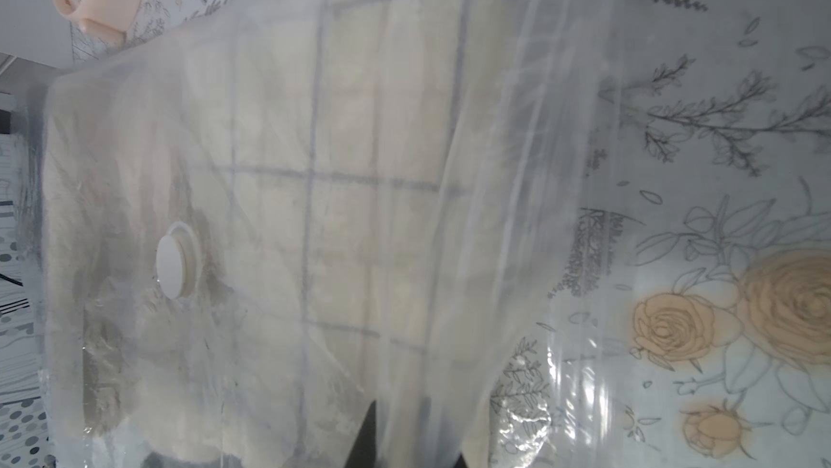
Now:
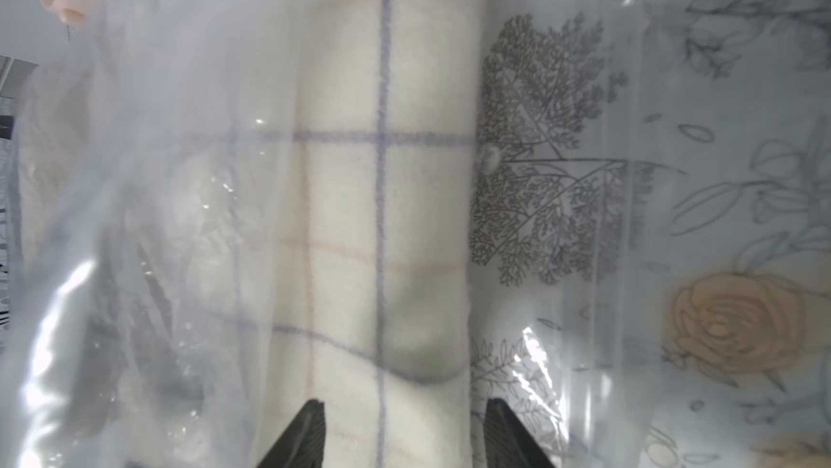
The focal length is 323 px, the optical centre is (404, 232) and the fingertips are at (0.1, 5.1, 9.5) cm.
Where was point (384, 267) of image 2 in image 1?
[438, 280]
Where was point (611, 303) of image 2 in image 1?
[591, 312]
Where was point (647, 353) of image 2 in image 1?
[616, 348]
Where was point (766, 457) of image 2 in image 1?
[689, 417]
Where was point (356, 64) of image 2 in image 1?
[428, 137]
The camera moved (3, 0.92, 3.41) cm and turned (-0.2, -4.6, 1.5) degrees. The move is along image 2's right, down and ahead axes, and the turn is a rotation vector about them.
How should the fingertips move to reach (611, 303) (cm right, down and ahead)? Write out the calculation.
Match in image 1: (591, 312)
Lens distortion: small
Corrected for the turn = (591, 312) rotated by (0.2, 4.6, -1.5) degrees = (629, 309)
Parallax in x = 629 − 611 = 18 px
Pixels from centre = 629 − 404 = 225 px
Depth = (focal length × move right − pixels from centre × move ahead) / parallax = (323 × 3 − 225 × 3.41) / 18 = (969 − 767.25) / 18 = 201.75 / 18 = 11.2 cm
Right of the camera ≈ 7.2 cm
Down from the camera ≈ 2.3 cm
From the fingertips = (right, down, depth) − fingertips = (7.2, 2.3, 11.2) − (0.1, 5.1, 9.5) = (7.1, -2.8, 1.7) cm
Would closing now pinch that exact spot? no
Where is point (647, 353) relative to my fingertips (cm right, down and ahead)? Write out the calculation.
Match in image 1: (616, 348)
Lens distortion: small
Corrected for the turn = (616, 348) rotated by (0.2, 4.6, -1.5) degrees = (658, 347)
Parallax in x = 658 − 647 = 11 px
Pixels from centre = 658 − 404 = 254 px
Depth = (focal length × move right − pixels from centre × move ahead) / parallax = (323 × 3 − 254 × 3.41) / 11 = (969 − 866.14) / 11 = 102.86 / 11 = 9.4 cm
Right of the camera ≈ 7.1 cm
Down from the camera ≈ 3.2 cm
From the fingertips = (right, down, depth) − fingertips = (7.1, 3.2, 9.4) − (0.1, 5.1, 9.5) = (7.0, -1.9, -0.1) cm
Would closing now pinch that exact spot? no
